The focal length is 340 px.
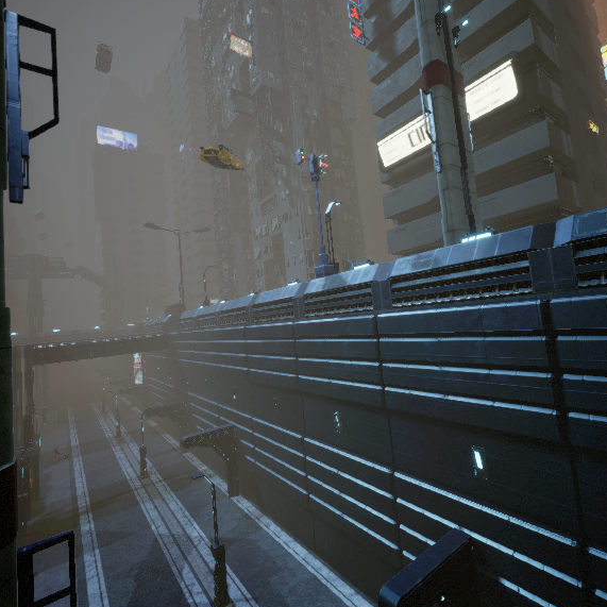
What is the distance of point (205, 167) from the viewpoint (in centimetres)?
7478

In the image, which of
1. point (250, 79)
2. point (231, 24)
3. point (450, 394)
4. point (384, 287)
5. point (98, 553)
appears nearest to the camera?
point (450, 394)

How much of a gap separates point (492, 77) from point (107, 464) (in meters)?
44.1

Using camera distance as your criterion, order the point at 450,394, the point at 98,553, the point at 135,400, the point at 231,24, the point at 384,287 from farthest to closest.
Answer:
the point at 135,400 → the point at 231,24 → the point at 98,553 → the point at 384,287 → the point at 450,394

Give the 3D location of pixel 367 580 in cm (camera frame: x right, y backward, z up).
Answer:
(275, -1486, -1180)

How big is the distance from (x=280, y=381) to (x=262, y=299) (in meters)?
5.65

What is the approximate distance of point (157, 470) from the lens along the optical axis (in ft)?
102

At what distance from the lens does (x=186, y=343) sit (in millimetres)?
34189

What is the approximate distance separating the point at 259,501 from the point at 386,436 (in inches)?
535

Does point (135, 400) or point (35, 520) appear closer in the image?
point (35, 520)

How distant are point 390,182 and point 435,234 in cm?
680

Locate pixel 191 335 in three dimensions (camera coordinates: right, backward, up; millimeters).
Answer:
(-10478, -32675, -2949)

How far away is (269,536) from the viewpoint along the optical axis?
19906 mm

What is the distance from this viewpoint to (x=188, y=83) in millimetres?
74226

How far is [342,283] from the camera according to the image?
51.8 ft

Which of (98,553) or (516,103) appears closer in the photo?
(516,103)

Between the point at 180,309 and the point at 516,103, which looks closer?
the point at 516,103

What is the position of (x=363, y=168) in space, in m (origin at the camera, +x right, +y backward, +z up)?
(13.82, -76.79, 31.20)

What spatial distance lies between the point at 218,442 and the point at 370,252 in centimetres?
5873

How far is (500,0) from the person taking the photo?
760 inches

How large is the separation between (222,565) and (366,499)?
23.2 ft

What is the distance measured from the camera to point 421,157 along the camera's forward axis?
24.4 metres

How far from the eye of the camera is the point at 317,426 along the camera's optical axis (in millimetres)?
17275
